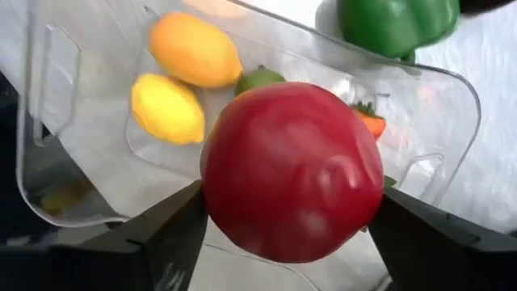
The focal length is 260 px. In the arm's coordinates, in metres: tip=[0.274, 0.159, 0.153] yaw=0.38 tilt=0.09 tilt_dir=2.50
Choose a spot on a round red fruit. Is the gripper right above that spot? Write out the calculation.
Round red fruit: at (292, 169)
Going straight down, the gripper lands at: (285, 192)
Offset right in the picture ~ 0.001 m
Offset up in the picture ~ 0.021 m
Picture right, in the arm's axes = (cos(yaw), sin(yaw)) = (cos(0.38), sin(0.38)) = (0.929, 0.371)
Picture up, in the arm's axes = (-sin(yaw), cos(yaw)) = (-0.371, 0.929)
Move = offset right * picture right + offset up * picture up = 0.001 * (0.929, 0.371) + 0.021 * (-0.371, 0.929) = (-0.007, 0.020) m
Target = tip + move = (0.274, 0.159) + (-0.007, 0.020) = (0.267, 0.179) m
Length of the move = sqrt((-0.007)**2 + 0.020**2) = 0.021 m
Lined up (within 0.02 m)? 0.021 >= 0.02, so no
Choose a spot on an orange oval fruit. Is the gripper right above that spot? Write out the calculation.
Orange oval fruit: at (194, 49)
Going straight down, the gripper lands at: (285, 192)
Offset right in the picture ~ -0.065 m
Offset up in the picture ~ 0.065 m
Picture right, in the arm's axes = (cos(yaw), sin(yaw)) = (cos(0.38), sin(0.38)) = (0.929, 0.371)
Picture up, in the arm's axes = (-sin(yaw), cos(yaw)) = (-0.371, 0.929)
Move = offset right * picture right + offset up * picture up = -0.065 * (0.929, 0.371) + 0.065 * (-0.371, 0.929) = (-0.085, 0.036) m
Target = tip + move = (0.274, 0.159) + (-0.085, 0.036) = (0.189, 0.195) m
Length of the move = sqrt((-0.085)**2 + 0.036**2) = 0.092 m
Lined up (within 0.02 m)? 0.092 >= 0.02, so no
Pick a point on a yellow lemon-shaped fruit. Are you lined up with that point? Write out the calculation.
Yellow lemon-shaped fruit: at (168, 108)
Going straight down, the gripper lands at: (285, 192)
Offset right in the picture ~ -0.090 m
Offset up in the picture ~ 0.020 m
Picture right, in the arm's axes = (cos(yaw), sin(yaw)) = (cos(0.38), sin(0.38)) = (0.929, 0.371)
Picture up, in the arm's axes = (-sin(yaw), cos(yaw)) = (-0.371, 0.929)
Move = offset right * picture right + offset up * picture up = -0.090 * (0.929, 0.371) + 0.020 * (-0.371, 0.929) = (-0.091, -0.015) m
Target = tip + move = (0.274, 0.159) + (-0.091, -0.015) = (0.183, 0.144) m
Length of the move = sqrt((-0.091)**2 + (-0.015)**2) = 0.092 m
Lined up (within 0.02 m)? 0.092 >= 0.02, so no
